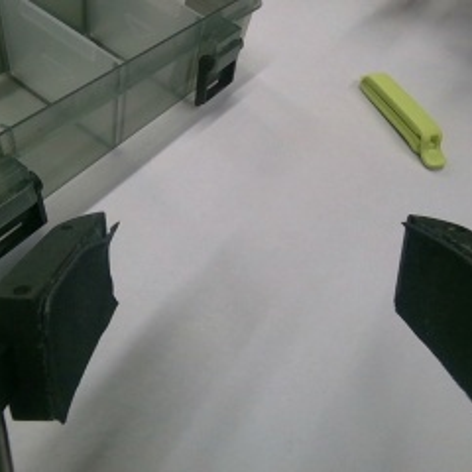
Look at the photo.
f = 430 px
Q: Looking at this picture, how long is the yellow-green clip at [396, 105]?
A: 6.2 centimeters
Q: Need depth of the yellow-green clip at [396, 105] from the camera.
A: 22.2 centimeters
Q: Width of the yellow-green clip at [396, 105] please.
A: 1.6 centimeters
